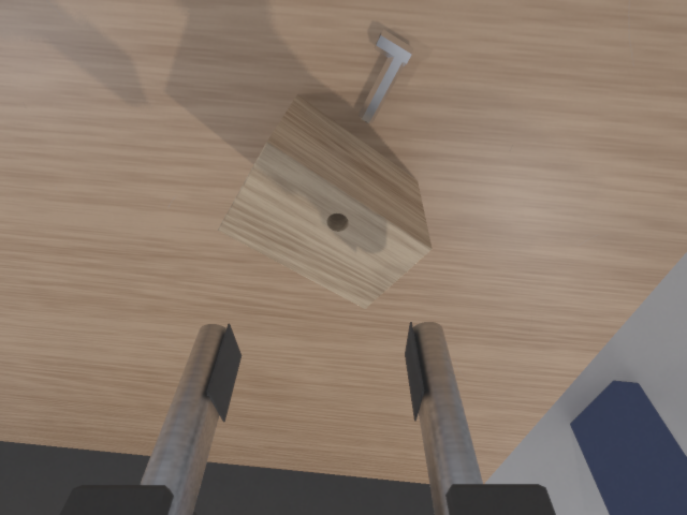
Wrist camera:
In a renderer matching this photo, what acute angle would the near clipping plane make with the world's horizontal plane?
About 39 degrees

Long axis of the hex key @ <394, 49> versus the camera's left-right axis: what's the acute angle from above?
About 63 degrees

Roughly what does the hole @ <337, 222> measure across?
About 0.008m

